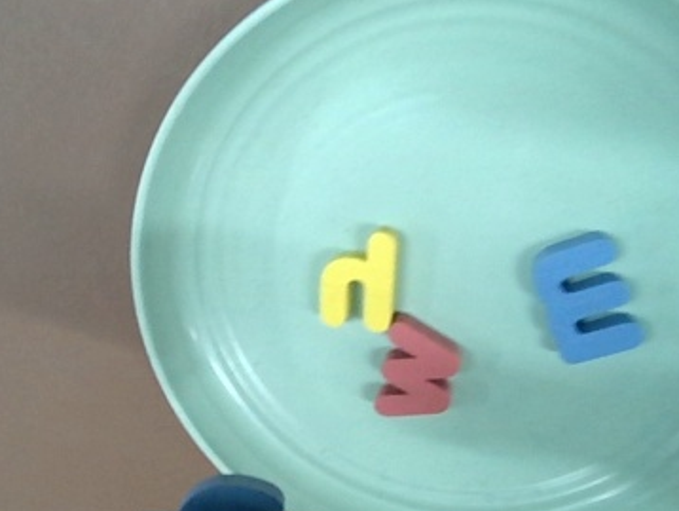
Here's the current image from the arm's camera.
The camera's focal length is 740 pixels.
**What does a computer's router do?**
A router passes data between networks, such as a home network and the internet.

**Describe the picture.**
A yellow, a red and a blue toy letter lie on a pale green plate on a brownish surface.

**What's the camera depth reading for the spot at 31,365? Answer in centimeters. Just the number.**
28.7

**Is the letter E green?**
No, it's blue.

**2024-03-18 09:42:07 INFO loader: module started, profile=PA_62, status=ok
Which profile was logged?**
The logged profile is PA_62.

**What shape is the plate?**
The plate is round.

